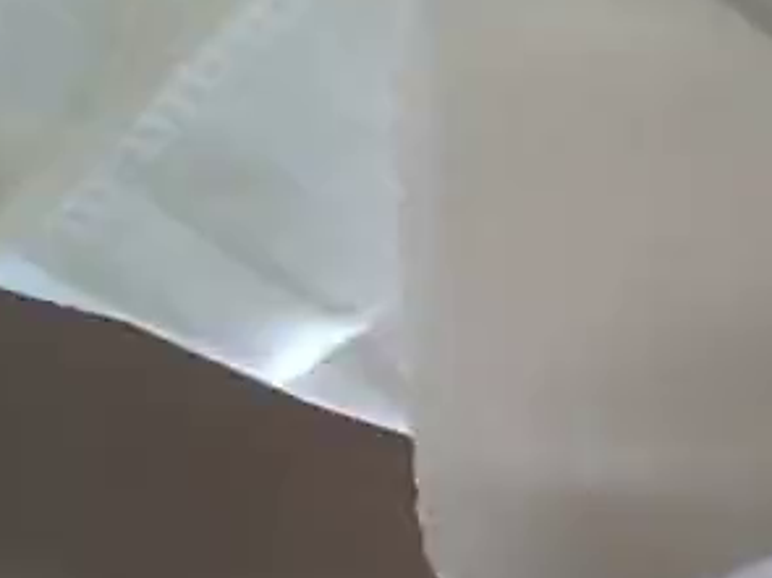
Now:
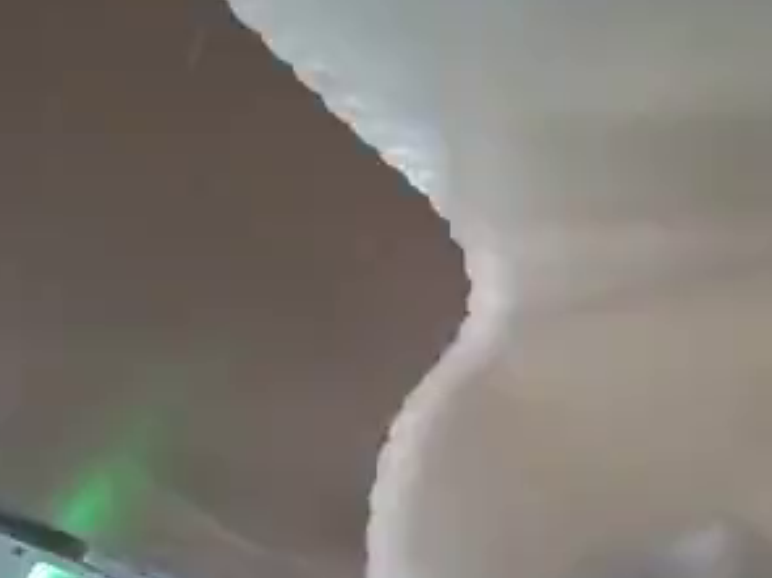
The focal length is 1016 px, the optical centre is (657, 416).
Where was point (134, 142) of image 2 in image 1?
out of view
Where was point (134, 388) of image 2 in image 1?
out of view
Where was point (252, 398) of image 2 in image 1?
out of view
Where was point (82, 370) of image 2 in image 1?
out of view
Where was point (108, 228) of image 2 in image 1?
out of view
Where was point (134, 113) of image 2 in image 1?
out of view
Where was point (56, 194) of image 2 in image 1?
out of view
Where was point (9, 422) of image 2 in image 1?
out of view
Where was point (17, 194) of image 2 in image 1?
out of view
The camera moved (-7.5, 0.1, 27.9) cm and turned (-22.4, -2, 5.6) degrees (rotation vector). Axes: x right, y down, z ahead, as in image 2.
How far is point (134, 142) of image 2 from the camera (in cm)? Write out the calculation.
In image 1: out of view, so can't triangulate
Depth ≈ 19.9 cm
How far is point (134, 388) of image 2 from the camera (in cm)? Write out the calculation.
In image 1: out of view, so can't triangulate
Depth ≈ 34.5 cm
